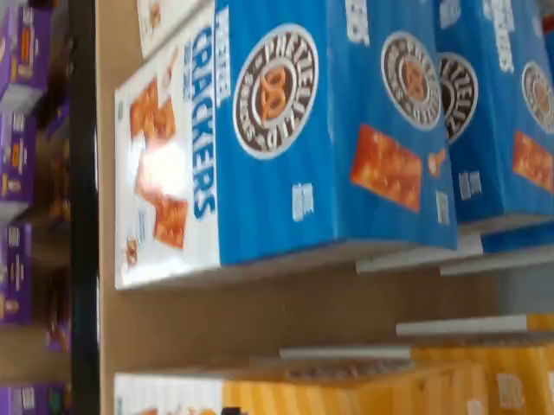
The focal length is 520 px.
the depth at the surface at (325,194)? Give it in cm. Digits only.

18.9

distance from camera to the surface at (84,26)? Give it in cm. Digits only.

40.7

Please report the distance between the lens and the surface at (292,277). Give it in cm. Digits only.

43.2

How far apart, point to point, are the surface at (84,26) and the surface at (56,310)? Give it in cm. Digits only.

59.1

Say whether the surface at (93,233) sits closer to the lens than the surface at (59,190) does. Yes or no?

yes

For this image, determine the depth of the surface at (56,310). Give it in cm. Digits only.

86.5

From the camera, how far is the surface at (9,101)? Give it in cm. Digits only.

82.4

